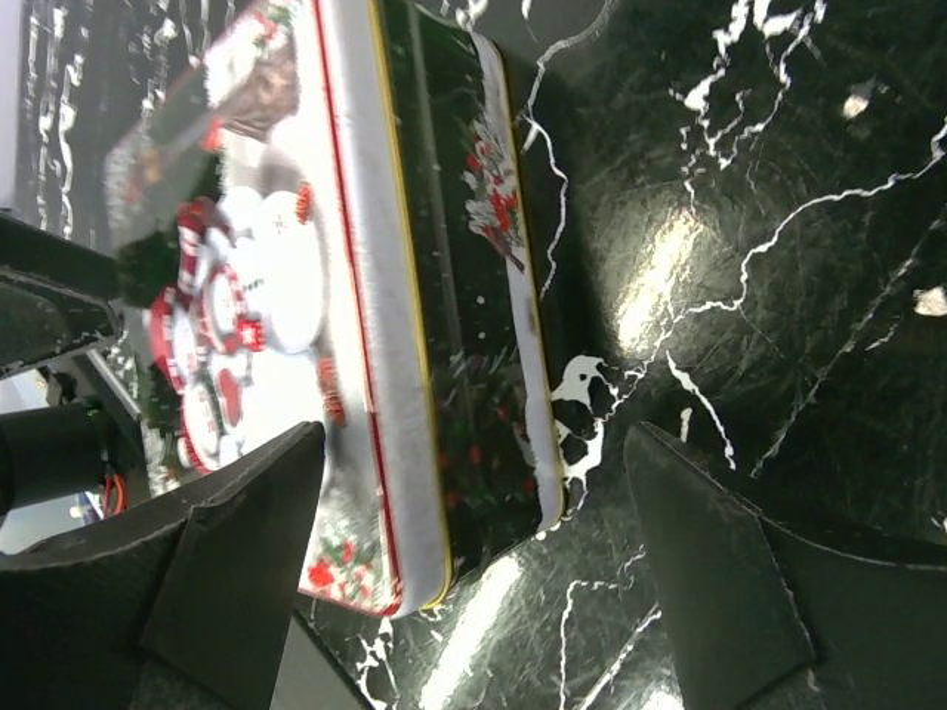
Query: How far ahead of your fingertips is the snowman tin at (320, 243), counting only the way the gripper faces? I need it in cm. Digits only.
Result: 3.5
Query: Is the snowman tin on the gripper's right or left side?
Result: left
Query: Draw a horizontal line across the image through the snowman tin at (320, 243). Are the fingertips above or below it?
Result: below
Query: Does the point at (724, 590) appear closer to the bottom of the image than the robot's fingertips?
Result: yes
